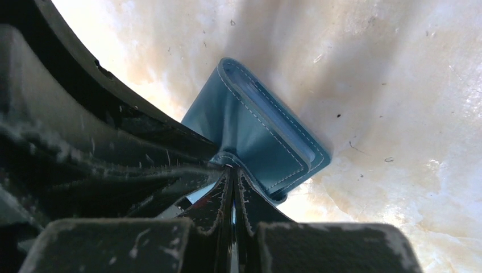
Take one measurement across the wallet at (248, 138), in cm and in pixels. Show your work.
Real span: about 4.9 cm
Opposite edges: (225, 164), (282, 103)
Apparent span = sqrt((282 - 225)^2 + (164 - 103)^2) = 83 px
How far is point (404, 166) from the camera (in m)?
0.113
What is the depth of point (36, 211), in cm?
6.4
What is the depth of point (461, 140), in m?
0.098
